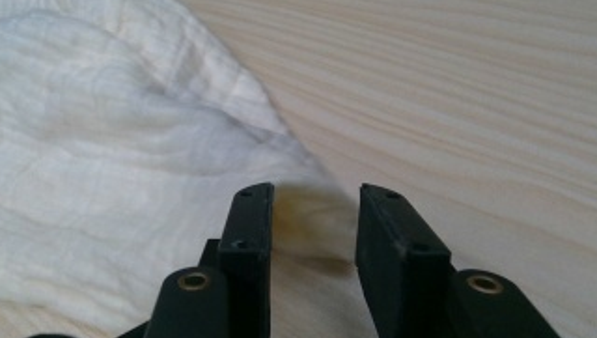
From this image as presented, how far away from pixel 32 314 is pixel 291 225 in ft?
0.280

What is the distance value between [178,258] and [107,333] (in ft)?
0.091

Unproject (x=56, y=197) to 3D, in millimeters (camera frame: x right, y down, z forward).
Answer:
(-91, 10, 146)

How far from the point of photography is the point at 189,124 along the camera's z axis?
14.9 centimetres

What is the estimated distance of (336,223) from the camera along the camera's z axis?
0.396 ft

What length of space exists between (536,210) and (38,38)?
0.690 feet

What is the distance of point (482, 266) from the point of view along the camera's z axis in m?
0.134

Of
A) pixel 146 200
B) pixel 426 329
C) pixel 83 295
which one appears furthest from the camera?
pixel 146 200

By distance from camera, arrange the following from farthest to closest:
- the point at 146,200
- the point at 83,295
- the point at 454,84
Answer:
the point at 454,84 > the point at 146,200 > the point at 83,295

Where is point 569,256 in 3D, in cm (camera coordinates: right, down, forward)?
(8.8, 2.8, 13.4)

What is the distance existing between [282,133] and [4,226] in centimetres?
10.8

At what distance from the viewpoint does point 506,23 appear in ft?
0.646

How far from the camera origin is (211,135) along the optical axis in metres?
0.145

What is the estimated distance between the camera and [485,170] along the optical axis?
0.153 meters

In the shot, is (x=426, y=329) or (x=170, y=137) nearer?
(x=426, y=329)

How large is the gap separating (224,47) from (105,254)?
0.114 metres

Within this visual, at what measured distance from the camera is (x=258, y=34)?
0.661 feet

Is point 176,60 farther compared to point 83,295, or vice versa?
point 176,60

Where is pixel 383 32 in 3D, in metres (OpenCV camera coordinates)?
(0.040, -0.065, 0.198)

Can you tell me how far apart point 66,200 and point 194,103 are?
0.202 feet

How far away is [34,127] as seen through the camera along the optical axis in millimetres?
161

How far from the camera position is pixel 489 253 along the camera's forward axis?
13.6cm

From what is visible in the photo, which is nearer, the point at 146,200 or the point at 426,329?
the point at 426,329
